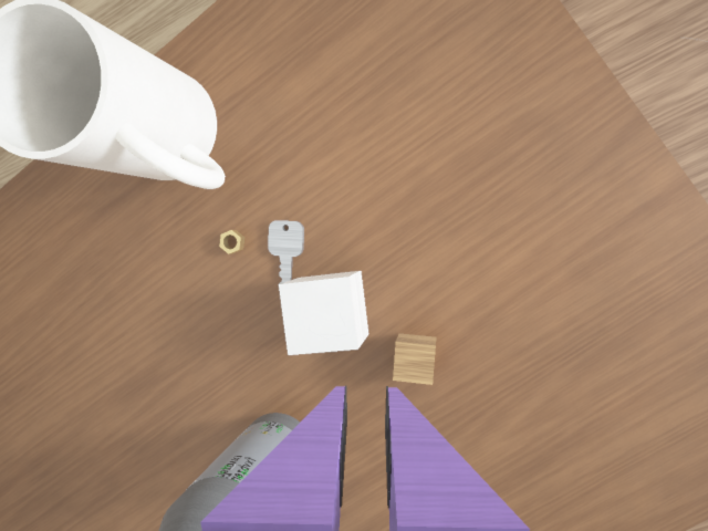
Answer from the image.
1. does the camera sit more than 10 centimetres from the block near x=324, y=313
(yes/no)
yes
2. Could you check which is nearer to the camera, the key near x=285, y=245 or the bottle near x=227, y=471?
the bottle
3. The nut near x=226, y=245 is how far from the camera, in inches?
12.4 inches
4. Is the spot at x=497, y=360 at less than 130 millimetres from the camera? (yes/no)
no
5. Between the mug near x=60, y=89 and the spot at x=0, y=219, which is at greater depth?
the spot at x=0, y=219
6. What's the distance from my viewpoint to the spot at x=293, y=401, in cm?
31.9 centimetres
